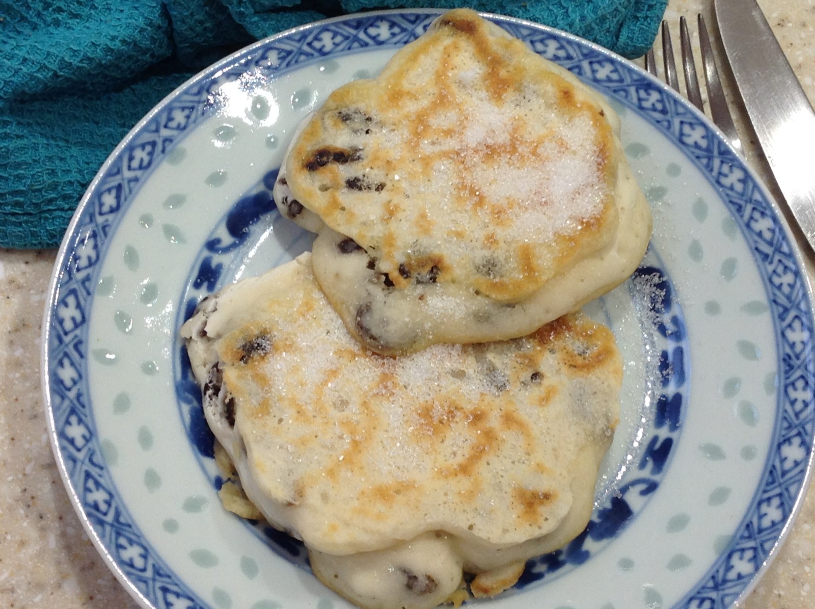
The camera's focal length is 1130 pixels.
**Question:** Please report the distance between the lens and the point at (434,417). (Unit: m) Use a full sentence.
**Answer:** From the lens, the point at (434,417) is about 0.312 meters away.

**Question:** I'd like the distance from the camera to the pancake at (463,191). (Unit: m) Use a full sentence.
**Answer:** The pancake at (463,191) sits 0.315 meters from the camera.

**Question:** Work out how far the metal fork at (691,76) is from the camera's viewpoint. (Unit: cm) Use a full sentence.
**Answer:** The metal fork at (691,76) has a depth from the camera of 38.4 centimeters.

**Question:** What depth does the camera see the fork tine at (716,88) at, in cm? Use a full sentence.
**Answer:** In this image, the depth of the fork tine at (716,88) is roughly 38.6 centimeters.

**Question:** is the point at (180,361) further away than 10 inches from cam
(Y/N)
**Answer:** Y.

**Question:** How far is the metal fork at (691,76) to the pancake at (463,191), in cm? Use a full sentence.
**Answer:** The estimated distance from the pancake at (463,191) to the metal fork at (691,76) is 11.6 centimeters.

